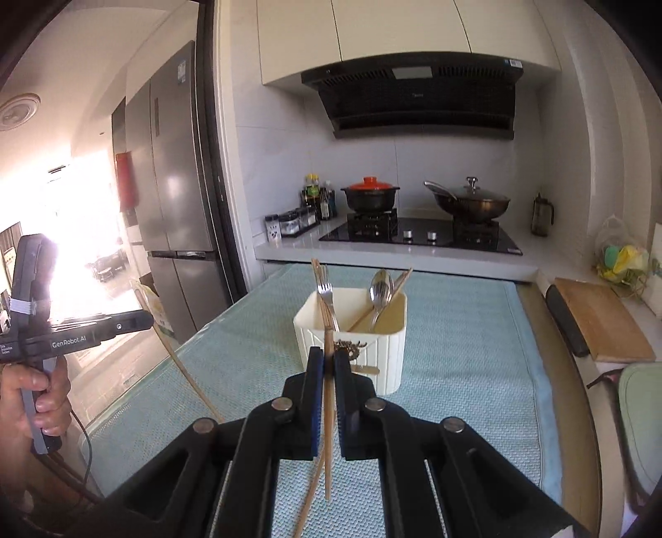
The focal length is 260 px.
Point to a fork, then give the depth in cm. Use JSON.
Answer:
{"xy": [325, 290], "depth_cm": 43.3}

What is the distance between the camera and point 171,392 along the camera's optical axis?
39.3cm

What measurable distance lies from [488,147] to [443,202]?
19.05 inches

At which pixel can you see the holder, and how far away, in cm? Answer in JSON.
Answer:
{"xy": [385, 352], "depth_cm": 32.2}

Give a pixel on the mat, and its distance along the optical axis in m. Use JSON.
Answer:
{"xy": [293, 488], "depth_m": 0.235}

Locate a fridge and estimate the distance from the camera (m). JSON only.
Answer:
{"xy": [178, 207], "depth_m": 1.010}

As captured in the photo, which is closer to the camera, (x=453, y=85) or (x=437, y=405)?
(x=437, y=405)

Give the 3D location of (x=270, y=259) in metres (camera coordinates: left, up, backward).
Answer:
(0.218, 0.105, -0.968)

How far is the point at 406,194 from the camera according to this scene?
3.857 feet

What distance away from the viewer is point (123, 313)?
0.17 metres

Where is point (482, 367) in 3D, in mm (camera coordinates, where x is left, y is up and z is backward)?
(-276, -144, -374)

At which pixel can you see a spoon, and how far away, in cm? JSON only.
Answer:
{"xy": [381, 290], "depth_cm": 39.7}

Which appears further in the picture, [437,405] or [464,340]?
[464,340]

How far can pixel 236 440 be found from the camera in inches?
2.61

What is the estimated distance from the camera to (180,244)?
1.11 m

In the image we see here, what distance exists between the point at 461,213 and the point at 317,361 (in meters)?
0.87

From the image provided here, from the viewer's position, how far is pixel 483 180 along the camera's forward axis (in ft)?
3.18

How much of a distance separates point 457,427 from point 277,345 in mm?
473

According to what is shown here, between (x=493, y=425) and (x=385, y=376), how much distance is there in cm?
18.8

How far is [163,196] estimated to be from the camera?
1.04m

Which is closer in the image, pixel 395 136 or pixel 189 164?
pixel 189 164

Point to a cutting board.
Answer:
(600, 323)

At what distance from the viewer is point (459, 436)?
0.197 feet
